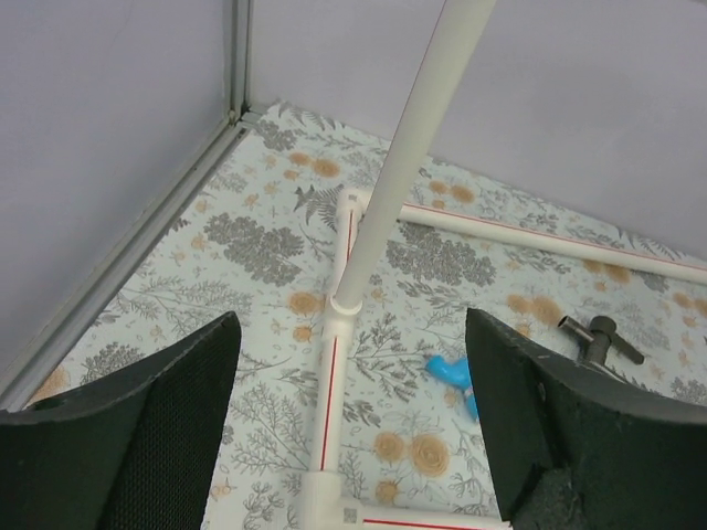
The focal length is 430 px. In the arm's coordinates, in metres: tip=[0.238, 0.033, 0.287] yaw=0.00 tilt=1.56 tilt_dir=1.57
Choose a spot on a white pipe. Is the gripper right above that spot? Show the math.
White pipe: pixel (462, 21)
Spot straight below the gripper: (277, 498)
Gap right in the picture ≈ 0.045 m
Gap up in the picture ≈ 0.161 m
Picture right, in the arm's axes = (cos(yaw), sin(yaw)) = (cos(0.00), sin(0.00)) = (1.000, 0.000)
Picture up, in the arm's axes = (-sin(yaw), cos(yaw)) = (0.000, 1.000)
Move = gap right × picture right + gap up × picture up = 0.045 × (1.000, 0.000) + 0.161 × (0.000, 1.000) = (0.045, 0.161) m
New position = tip + move = (0.238, 0.033) + (0.045, 0.161) = (0.283, 0.194) m
Length of the move = √(0.045² + 0.161²) = 0.167 m
Lined up (within 0.02 m)? 0.167 ≥ 0.02, so no
